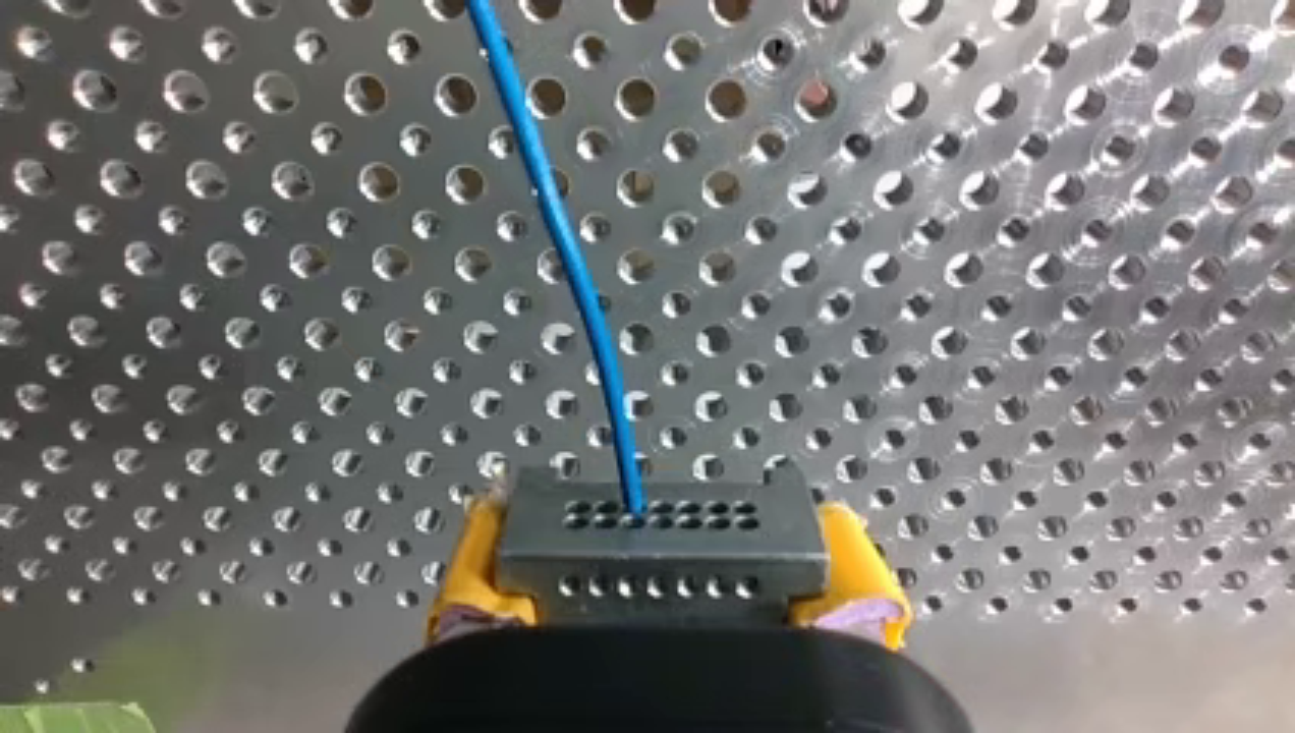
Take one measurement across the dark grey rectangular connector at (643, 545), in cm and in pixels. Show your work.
True size ≈ 4.0 cm
Edge pixels: (499, 545), (823, 545)
Size in pixels = 823 - 499 = 324 px
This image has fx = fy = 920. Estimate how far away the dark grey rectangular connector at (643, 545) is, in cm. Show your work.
Depth = focal length · true size / size in pixels = 920 · 4.0 / 324 = 11.4 cm
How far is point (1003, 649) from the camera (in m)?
0.293
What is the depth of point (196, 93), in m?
0.206
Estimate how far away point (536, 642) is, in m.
0.082
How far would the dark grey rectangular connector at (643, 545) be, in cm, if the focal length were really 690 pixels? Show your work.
Depth = focal length · true size / size in pixels = 690 · 4.0 / 324 = 8.5 cm
